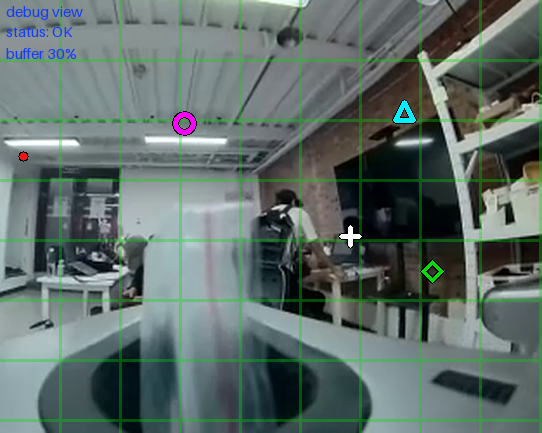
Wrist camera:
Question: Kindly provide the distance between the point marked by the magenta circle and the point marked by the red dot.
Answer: They're about 10.5 feet apart.

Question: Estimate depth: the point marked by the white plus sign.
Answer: Roughly 7.9 feet from the viewpoint.

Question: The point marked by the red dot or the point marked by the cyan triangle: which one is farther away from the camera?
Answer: That would be the point marked by the red dot.

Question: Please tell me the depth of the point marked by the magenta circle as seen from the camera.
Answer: It's 12.1 feet away.

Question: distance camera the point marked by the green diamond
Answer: Approximately 6.9 feet.

